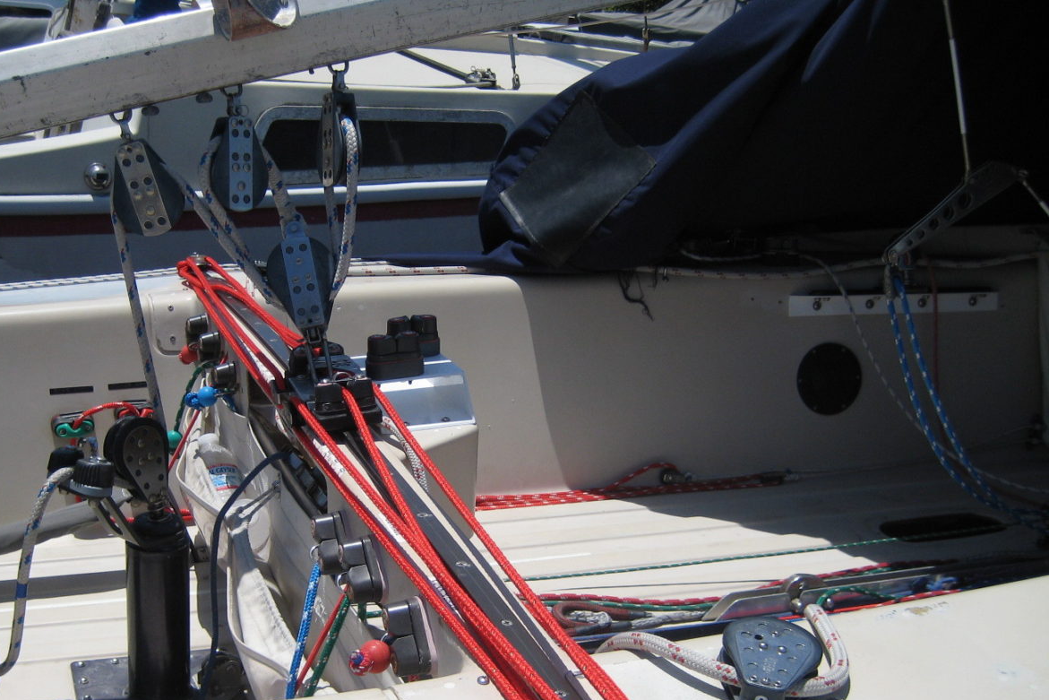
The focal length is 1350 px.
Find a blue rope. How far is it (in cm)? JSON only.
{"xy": [304, 630], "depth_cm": 160.4}
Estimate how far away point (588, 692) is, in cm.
131.0
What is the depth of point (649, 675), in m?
1.370
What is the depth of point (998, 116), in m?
2.295
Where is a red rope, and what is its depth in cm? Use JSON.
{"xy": [450, 592], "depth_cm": 138.5}
